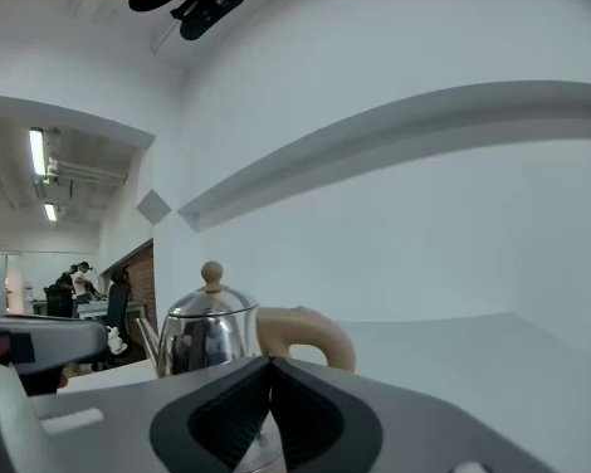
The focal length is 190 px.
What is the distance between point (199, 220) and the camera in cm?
126.7

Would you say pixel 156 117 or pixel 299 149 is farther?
pixel 156 117

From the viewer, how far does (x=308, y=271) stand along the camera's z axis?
81.3 cm

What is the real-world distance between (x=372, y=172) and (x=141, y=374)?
0.976m

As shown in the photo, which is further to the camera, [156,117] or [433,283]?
[156,117]

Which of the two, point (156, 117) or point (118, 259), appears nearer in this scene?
point (156, 117)

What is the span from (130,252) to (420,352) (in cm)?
284.7

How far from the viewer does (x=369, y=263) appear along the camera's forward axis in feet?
2.272

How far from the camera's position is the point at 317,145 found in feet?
2.513

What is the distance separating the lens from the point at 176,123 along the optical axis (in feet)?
4.354

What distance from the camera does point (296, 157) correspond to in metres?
0.841

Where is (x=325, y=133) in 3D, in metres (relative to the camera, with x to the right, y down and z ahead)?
(0.115, -0.393, 0.702)

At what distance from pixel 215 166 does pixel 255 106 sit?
374 millimetres

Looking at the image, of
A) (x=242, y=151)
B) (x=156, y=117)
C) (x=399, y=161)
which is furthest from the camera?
(x=156, y=117)

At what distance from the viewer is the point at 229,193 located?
1076 mm

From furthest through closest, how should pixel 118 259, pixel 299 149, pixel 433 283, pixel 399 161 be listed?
1. pixel 118 259
2. pixel 299 149
3. pixel 399 161
4. pixel 433 283

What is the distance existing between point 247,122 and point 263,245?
629mm

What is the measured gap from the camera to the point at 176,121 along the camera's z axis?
1.334 m

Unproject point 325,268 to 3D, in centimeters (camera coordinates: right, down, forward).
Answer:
(12.3, 13.1, 77.7)

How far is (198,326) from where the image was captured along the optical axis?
134mm

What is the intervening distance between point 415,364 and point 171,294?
130.9 centimetres

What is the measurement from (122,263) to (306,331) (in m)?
3.588

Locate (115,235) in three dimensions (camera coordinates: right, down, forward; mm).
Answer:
(-3124, -126, 2534)
